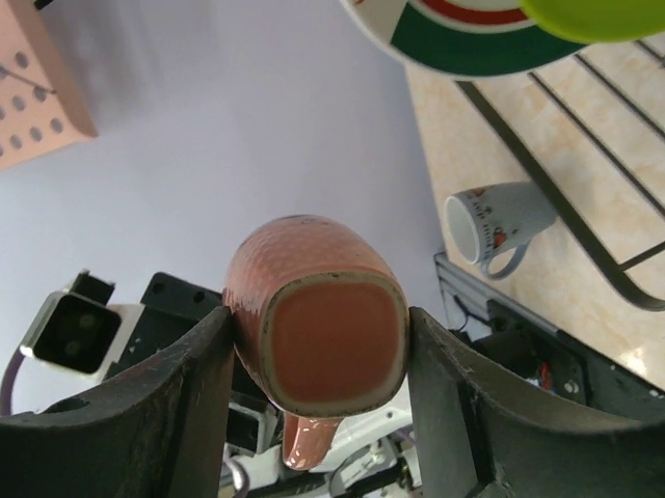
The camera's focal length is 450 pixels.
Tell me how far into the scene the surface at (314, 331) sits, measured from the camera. Close to 125 mm.
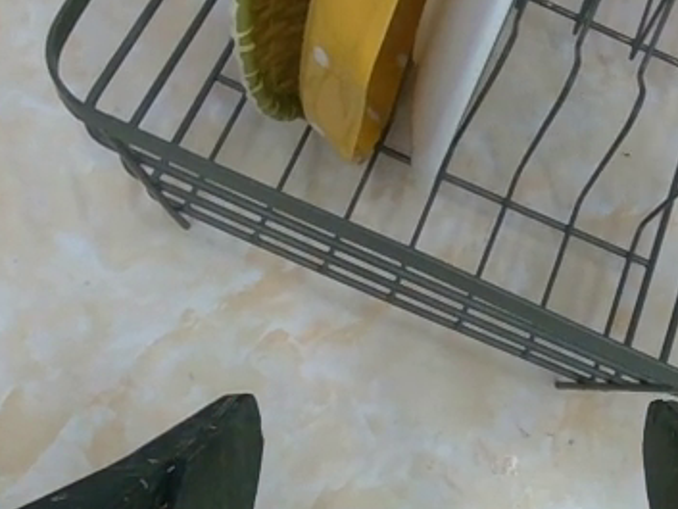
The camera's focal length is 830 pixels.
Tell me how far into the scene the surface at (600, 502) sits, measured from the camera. Close to 339 mm.
